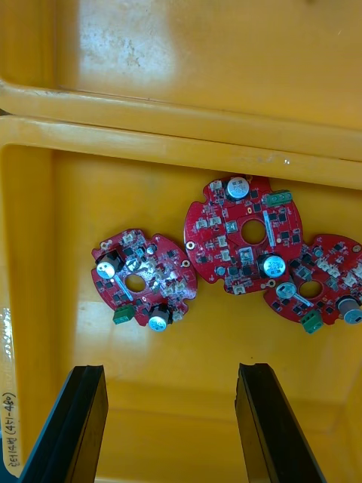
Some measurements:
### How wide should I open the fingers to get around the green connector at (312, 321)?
That'd be about 1.9 cm.

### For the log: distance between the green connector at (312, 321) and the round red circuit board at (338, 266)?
approx 5.5 cm

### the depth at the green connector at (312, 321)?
Maybe 25.8 cm.

